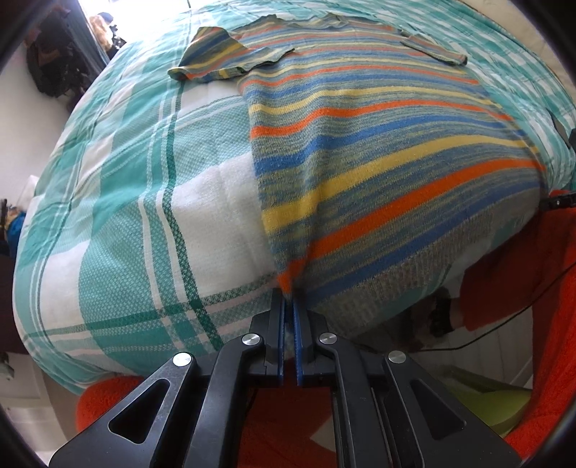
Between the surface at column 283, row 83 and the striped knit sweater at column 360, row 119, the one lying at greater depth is the surface at column 283, row 83.
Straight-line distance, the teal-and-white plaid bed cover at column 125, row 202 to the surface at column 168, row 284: three inches.
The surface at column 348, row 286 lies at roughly four inches from the camera.
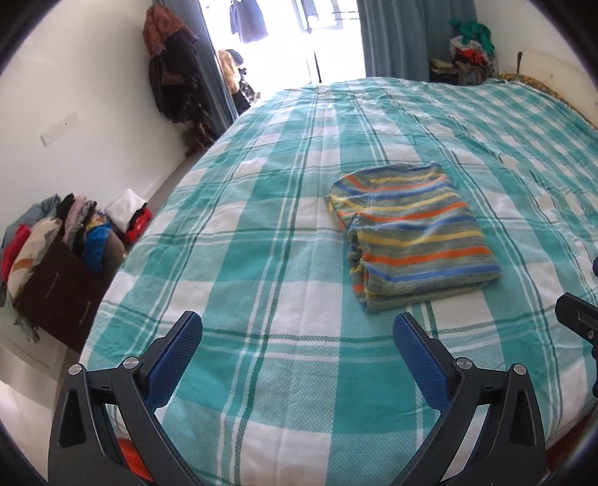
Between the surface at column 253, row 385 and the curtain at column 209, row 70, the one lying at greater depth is the curtain at column 209, row 70.
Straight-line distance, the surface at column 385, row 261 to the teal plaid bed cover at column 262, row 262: six inches.
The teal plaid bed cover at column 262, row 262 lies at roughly twelve inches from the camera.
